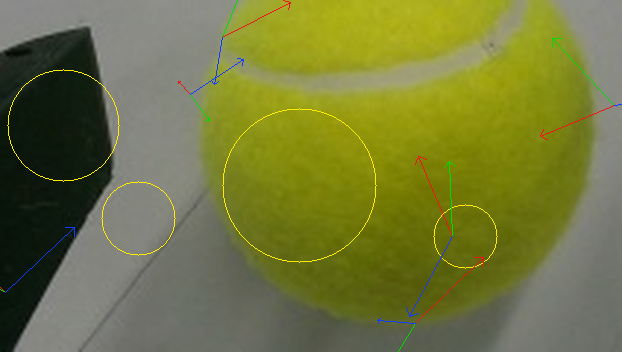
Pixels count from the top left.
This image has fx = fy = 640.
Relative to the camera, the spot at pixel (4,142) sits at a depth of 7.2 centimeters.
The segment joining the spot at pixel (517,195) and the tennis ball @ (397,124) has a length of 2.0 centimeters.
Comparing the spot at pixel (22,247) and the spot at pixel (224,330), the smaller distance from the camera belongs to the spot at pixel (22,247).
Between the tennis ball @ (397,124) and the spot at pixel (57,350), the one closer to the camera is the tennis ball @ (397,124).
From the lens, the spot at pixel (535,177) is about 8.6 centimeters away.
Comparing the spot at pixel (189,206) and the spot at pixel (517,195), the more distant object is the spot at pixel (189,206).
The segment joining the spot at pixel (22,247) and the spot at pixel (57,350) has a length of 6.5 centimeters.
